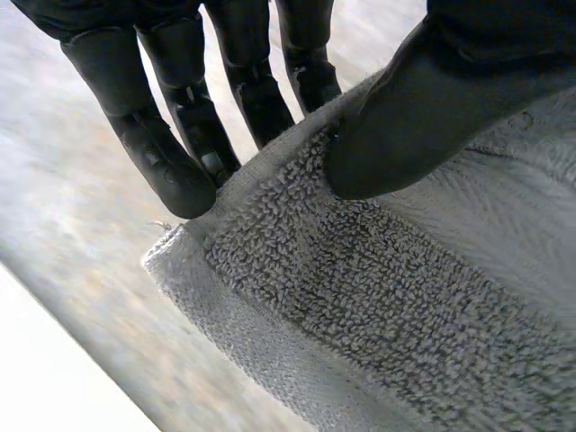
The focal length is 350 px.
Question: Estimate depth: the spot at (78,131). In cm, please.
Answer: 57.6

Question: Find out if the spot at (149,208) is farther than 22 centimetres from the camera
Answer yes or no.
Answer: Yes

Question: Camera-to-spot at (115,199) range (cm)?
Answer: 55.7

Question: distance the spot at (115,199) and the spot at (223,376)
In cm, please.
Answer: 31.9

Question: I need to know which is nearer the camera, the spot at (223,376) or the spot at (52,87).
Answer: spot at (223,376)

Question: Is the spot at (25,136) less than 110 centimetres from the camera? Answer yes or no.
Answer: Yes

Question: How far are the spot at (25,136) and the spot at (149,208) from each other (cm)?
Answer: 25.7

Question: Depth to the spot at (32,192), please. In cm, please.
Answer: 57.1

